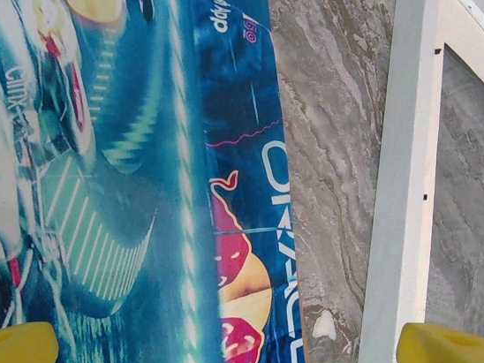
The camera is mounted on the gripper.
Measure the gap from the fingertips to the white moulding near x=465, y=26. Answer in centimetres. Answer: 40.0 cm in a straight line.
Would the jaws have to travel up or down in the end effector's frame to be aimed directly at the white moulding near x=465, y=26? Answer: Move up.
